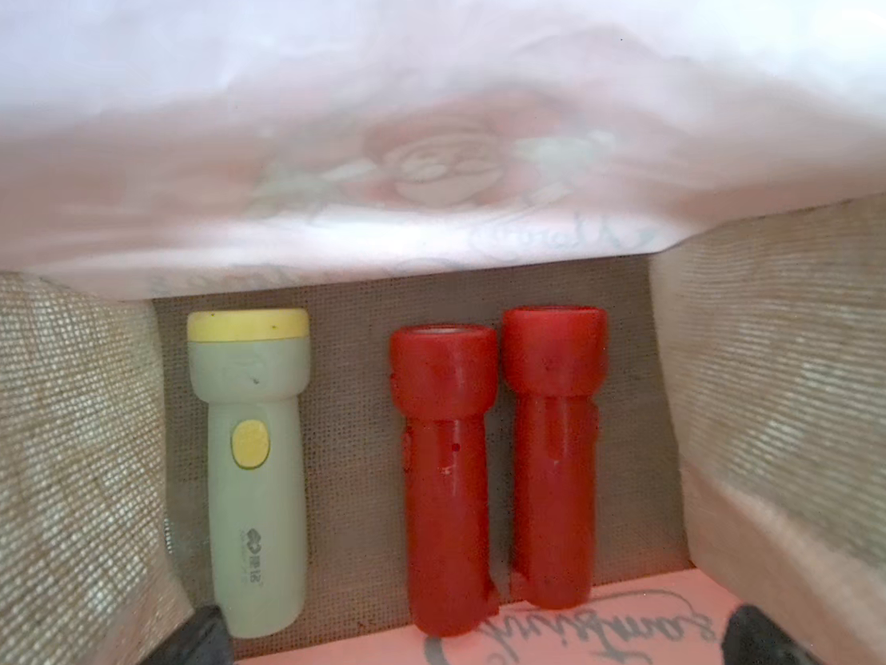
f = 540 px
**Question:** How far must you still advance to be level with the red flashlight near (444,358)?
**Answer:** 119 millimetres

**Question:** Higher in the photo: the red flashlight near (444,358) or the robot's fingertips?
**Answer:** the red flashlight near (444,358)

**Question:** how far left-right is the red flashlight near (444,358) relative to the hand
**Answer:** 12 millimetres to the left

